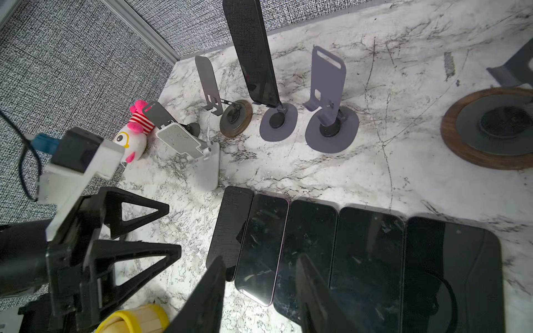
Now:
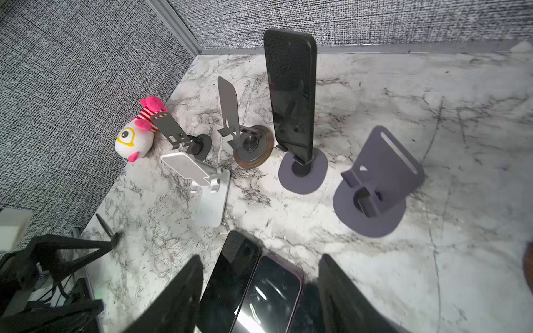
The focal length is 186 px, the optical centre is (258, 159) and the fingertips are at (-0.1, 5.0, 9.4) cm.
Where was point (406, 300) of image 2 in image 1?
[367, 186]
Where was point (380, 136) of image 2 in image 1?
[317, 54]
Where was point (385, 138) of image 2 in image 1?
[321, 55]
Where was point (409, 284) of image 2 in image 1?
[368, 174]
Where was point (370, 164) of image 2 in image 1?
[320, 86]
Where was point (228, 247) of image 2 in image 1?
[225, 200]
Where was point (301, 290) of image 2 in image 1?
[289, 207]
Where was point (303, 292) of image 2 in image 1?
[290, 208]
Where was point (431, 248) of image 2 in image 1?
[380, 144]
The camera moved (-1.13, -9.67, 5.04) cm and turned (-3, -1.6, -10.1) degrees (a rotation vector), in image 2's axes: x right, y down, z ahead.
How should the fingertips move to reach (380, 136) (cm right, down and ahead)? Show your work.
Match in image 1: (317, 54)
Lens distortion: small, but non-square pixels can throw off triangulation
Depth by eye: about 16.8 cm
Right of the camera = (x - centre x) * depth / focal length = (380 - 258) * 16.8 / 186 = 11.0 cm
Down from the camera = (y - centre y) * depth / focal length = (136 - 159) * 16.8 / 186 = -2.1 cm
Offset = (right, down, depth) - fingertips = (11.0, -2.1, 16.8) - (-0.1, 5.0, 9.4) = (11.1, -7.1, 7.4) cm
Would the fingertips close on that exact spot? no
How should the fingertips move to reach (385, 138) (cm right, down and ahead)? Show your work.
Match in image 1: (321, 55)
Lens distortion: small, but non-square pixels can throw off triangulation
Depth by eye: about 16.4 cm
Right of the camera: about 11.2 cm
Down from the camera: about -1.7 cm
Offset = (right, down, depth) - fingertips = (11.2, -1.7, 16.4) - (-0.1, 5.0, 9.4) = (11.3, -6.7, 7.0) cm
Would the fingertips close on that exact spot? no
